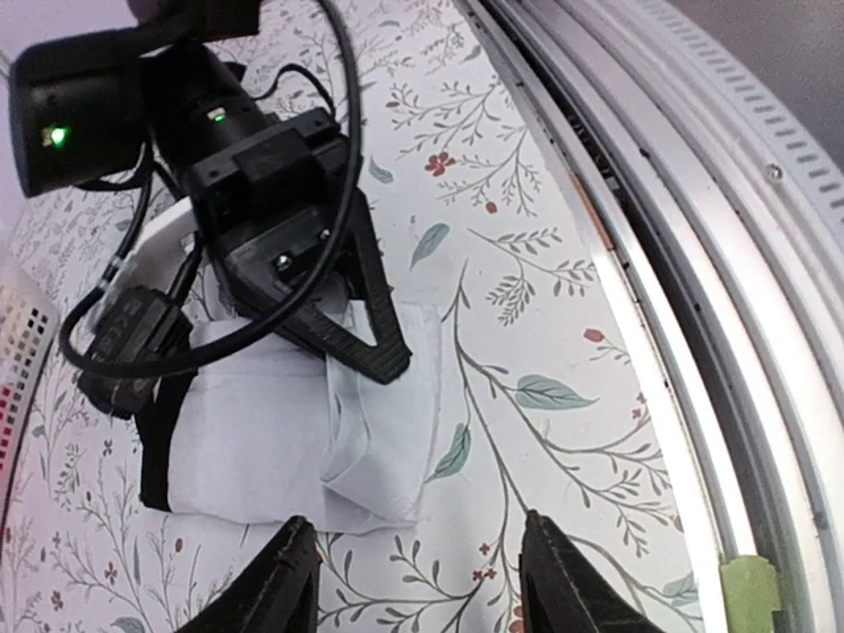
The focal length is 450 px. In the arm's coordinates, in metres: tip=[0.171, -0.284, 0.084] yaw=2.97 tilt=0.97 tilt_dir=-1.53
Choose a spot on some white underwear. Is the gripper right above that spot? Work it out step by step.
White underwear: pixel (265, 422)
Going straight down, the gripper lands at: (477, 534)
Error right in the image ≈ -0.095 m
Error up in the image ≈ 0.049 m
Image right, in the arm's axes = (cos(yaw), sin(yaw)) = (cos(2.97), sin(2.97)) = (-0.985, 0.171)
Image up, in the arm's axes = (-sin(yaw), cos(yaw)) = (-0.171, -0.985)
Move = error right × image right + error up × image up = -0.095 × (-0.985, 0.171) + 0.049 × (-0.171, -0.985) = (0.085, -0.065) m
Target = tip + move = (0.171, -0.284) + (0.085, -0.065) = (0.256, -0.349) m
Length of the move = √(0.085² + (-0.065)²) = 0.107 m
Lined up (within 0.02 m)? 0.107 ≥ 0.02, so no
